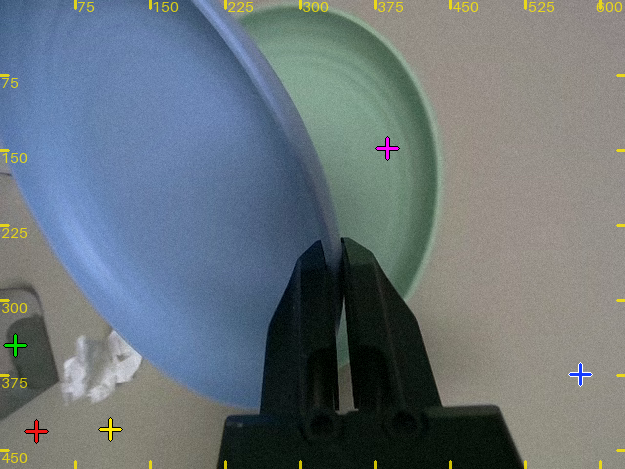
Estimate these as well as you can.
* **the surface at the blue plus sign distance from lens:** 0.17 m
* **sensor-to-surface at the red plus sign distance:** 0.29 m
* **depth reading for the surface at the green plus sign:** 0.30 m
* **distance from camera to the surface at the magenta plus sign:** 0.19 m
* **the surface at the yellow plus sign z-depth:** 0.26 m
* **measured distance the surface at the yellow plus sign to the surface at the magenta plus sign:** 0.26 m
